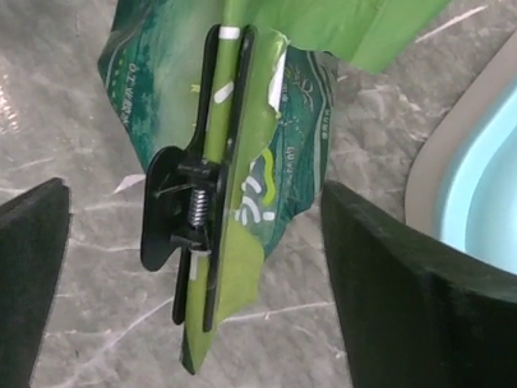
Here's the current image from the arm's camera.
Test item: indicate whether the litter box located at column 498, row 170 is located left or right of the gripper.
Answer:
Right
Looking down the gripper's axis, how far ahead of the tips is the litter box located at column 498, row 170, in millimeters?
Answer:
64 millimeters
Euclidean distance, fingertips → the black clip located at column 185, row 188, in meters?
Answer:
0.012 meters
